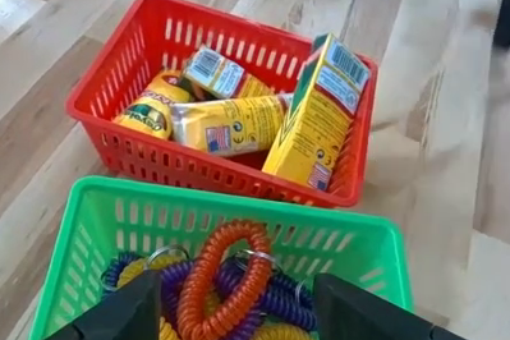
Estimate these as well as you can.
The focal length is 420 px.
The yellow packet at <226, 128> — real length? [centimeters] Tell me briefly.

A ruler laid along the yellow packet at <226, 128> would read about 6.2 centimeters.

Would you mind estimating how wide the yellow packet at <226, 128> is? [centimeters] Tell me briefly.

The real width of the yellow packet at <226, 128> is roughly 3.0 centimeters.

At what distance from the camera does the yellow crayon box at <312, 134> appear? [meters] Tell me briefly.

The camera sees the yellow crayon box at <312, 134> at a depth of 0.224 meters.

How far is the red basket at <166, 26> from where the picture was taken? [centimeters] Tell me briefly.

The range from the camera to the red basket at <166, 26> is 26.9 centimeters.

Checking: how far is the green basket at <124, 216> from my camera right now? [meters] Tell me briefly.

In this image, the depth of the green basket at <124, 216> is roughly 0.204 meters.

